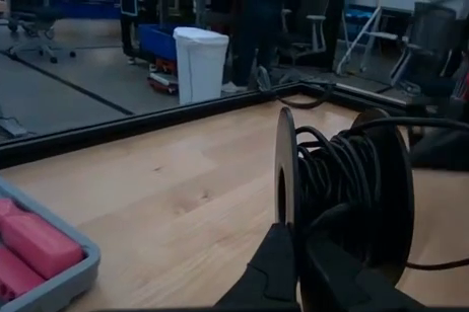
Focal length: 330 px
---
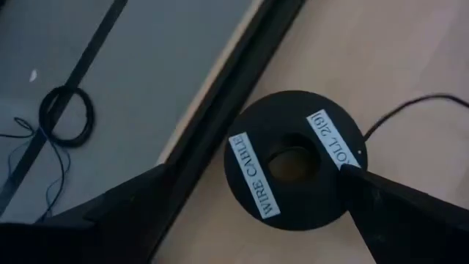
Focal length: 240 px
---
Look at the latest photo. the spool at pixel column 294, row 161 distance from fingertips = 0.025 m.
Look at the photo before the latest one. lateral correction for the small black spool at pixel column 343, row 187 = 0.016 m to the right.
